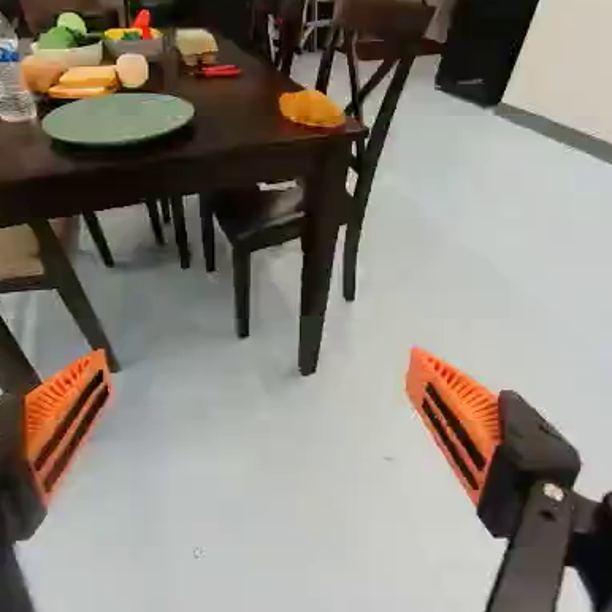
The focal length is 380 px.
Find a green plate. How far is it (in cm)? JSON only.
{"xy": [119, 118], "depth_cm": 68.0}
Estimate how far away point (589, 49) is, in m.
2.272
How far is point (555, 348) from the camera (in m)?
1.178
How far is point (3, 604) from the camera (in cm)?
8.0
